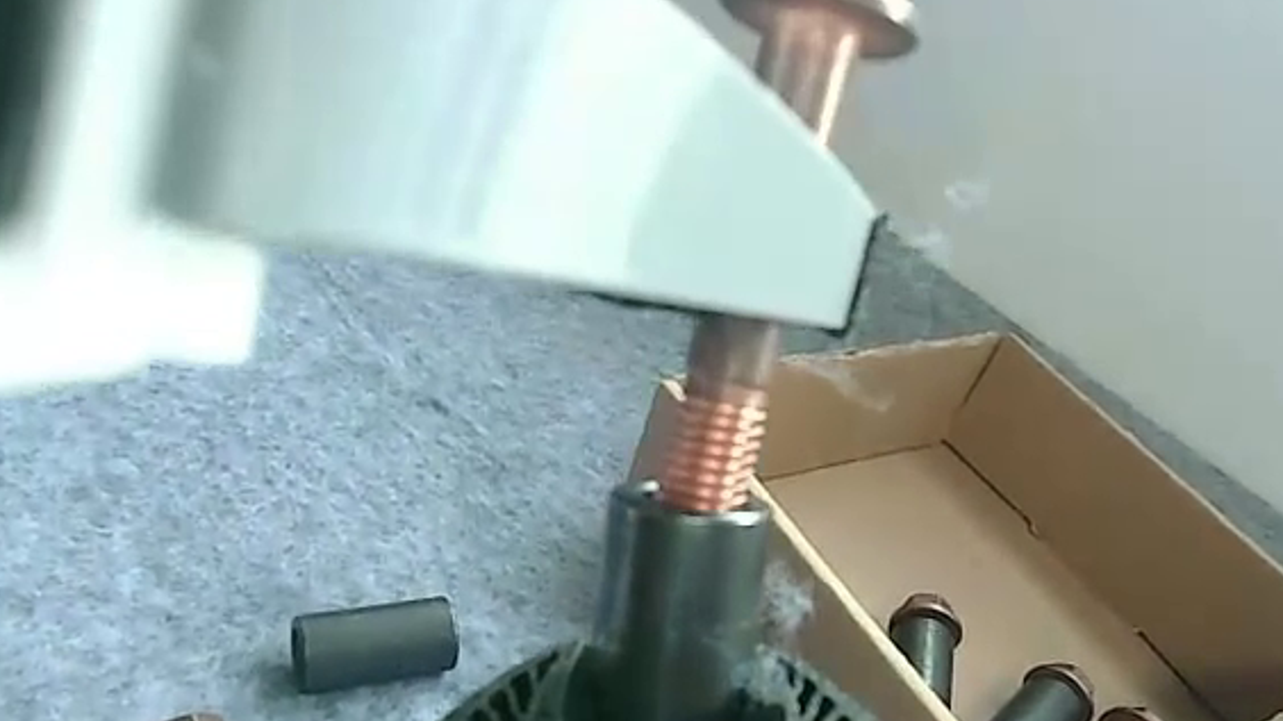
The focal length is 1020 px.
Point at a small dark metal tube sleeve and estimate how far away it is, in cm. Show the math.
Location: (394, 642)
Opposite edges: (368, 607), (379, 682)
Size in pixels = √((379 − 368)² + (682 − 607)²) = 76 px
Real size ≈ 1.7 cm
Distance from the camera = focal length × real size ÷ size in pixels = 1020 × 1.7 ÷ 76 = 22.8 cm
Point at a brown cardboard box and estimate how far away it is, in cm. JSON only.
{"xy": [947, 467], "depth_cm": 37.8}
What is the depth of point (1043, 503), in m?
0.359
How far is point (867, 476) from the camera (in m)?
0.360
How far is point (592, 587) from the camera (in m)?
0.282
